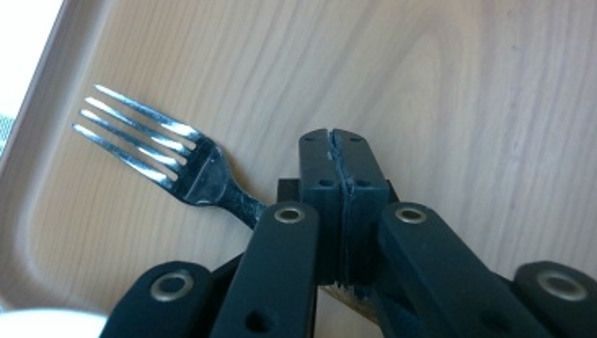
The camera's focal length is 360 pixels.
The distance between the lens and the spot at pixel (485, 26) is 11.1 cm.
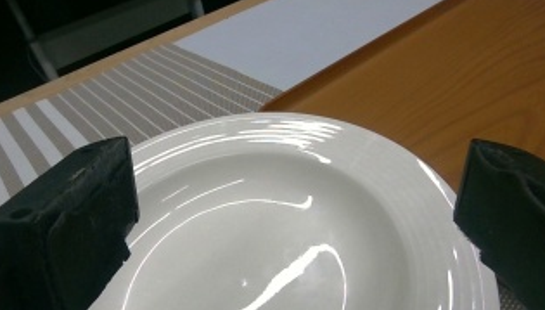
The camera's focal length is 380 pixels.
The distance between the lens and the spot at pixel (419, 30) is 38.2 cm.
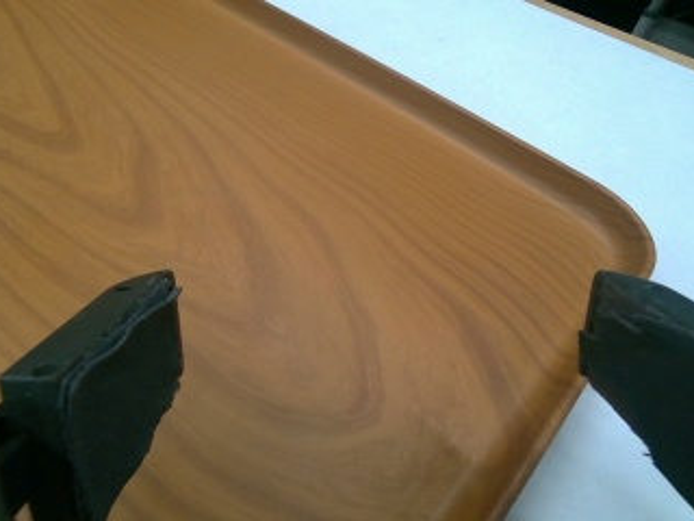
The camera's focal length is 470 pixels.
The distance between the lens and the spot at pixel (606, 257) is 17.5 cm.
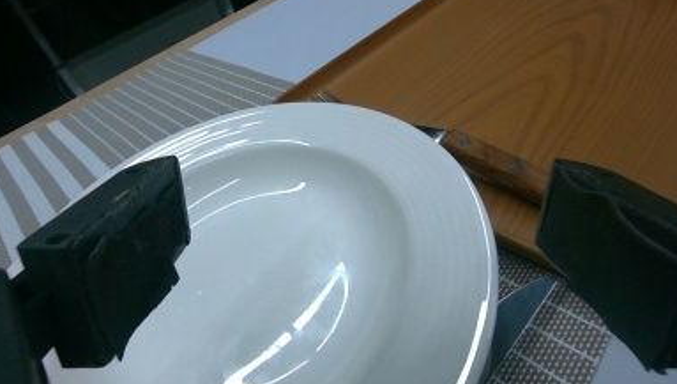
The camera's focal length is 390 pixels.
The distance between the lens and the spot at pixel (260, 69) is 36.0 cm.
